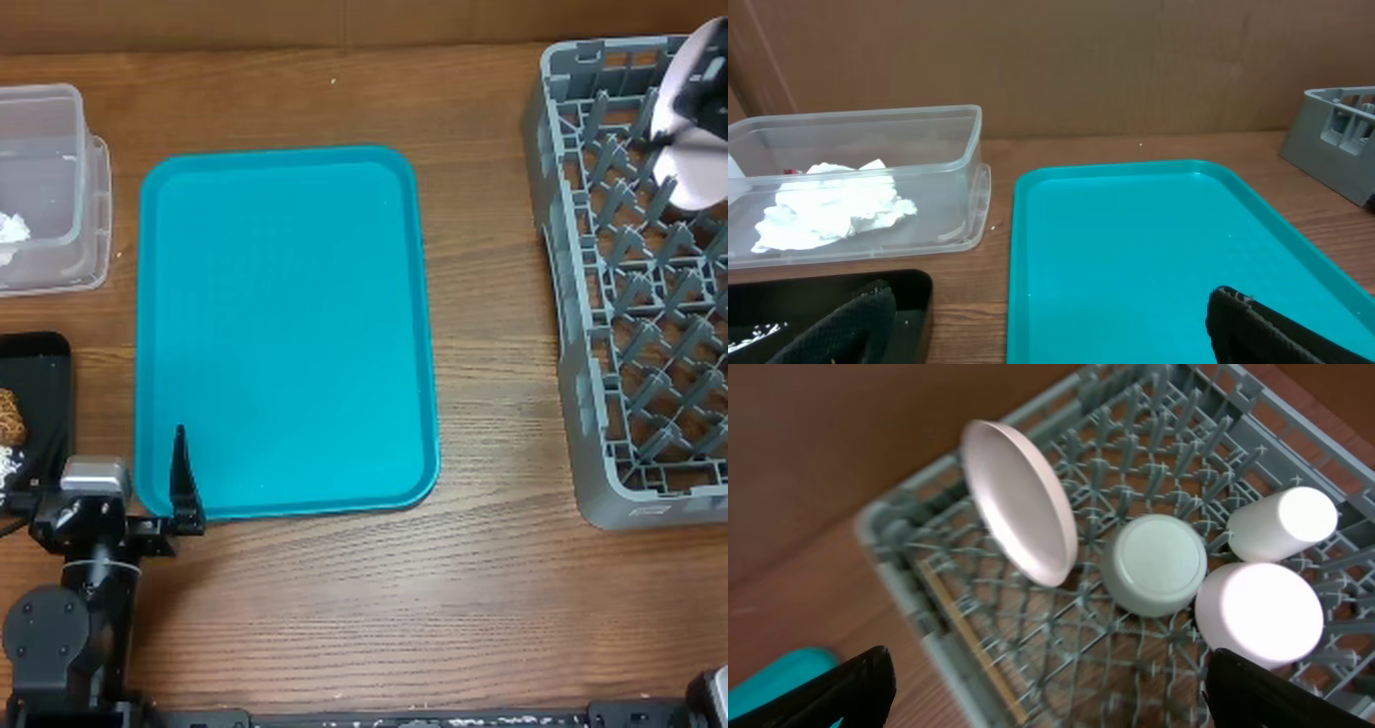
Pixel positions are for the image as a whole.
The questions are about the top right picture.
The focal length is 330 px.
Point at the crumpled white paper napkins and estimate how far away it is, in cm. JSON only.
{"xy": [829, 207], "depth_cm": 33.4}
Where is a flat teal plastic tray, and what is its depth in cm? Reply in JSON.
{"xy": [1152, 233], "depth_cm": 36.9}
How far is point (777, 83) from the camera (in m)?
0.551
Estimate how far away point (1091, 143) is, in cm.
58.5
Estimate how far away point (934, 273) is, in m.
0.326
